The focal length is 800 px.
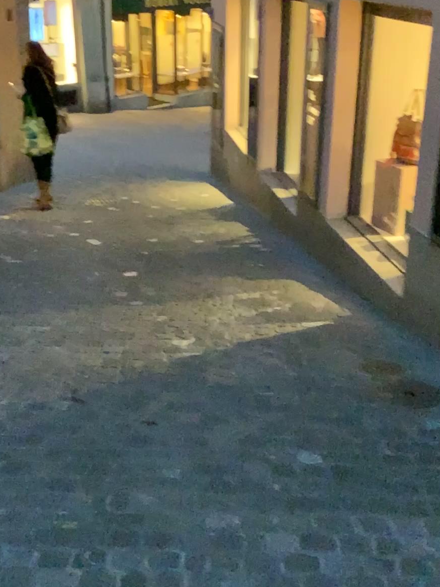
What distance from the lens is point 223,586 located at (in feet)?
7.12

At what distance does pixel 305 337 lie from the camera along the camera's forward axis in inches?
164

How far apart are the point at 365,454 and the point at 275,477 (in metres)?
0.37

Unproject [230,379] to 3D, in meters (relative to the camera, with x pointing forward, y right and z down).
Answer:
(3.63, 0.05, 0.39)

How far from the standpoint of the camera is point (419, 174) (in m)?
4.09

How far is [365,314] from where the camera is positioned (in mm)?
4530

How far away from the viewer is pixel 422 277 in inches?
164

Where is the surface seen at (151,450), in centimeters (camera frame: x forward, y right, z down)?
(295, -25, 58)

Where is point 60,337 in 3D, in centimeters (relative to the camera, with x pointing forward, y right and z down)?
(419, -84, 23)

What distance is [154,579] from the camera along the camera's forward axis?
2199 mm

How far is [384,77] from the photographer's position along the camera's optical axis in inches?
163

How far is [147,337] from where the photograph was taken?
4186mm

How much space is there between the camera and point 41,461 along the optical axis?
9.41 ft
